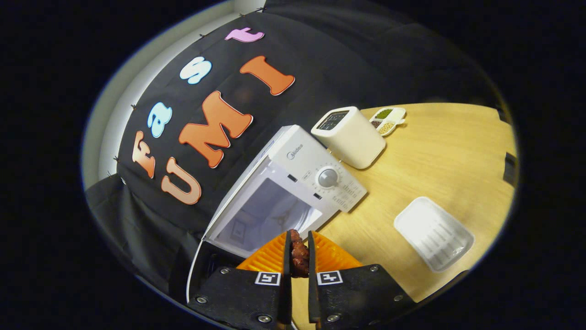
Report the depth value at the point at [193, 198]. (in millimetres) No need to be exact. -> 762 mm
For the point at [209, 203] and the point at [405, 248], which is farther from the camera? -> the point at [209, 203]
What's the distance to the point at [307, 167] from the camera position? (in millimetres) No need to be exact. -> 264 mm
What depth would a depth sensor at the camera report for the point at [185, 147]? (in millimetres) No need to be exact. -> 633 mm
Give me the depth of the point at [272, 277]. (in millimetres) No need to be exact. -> 61 mm
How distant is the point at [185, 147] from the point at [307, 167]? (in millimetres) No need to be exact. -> 733 mm
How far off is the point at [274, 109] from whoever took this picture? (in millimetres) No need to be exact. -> 655 mm
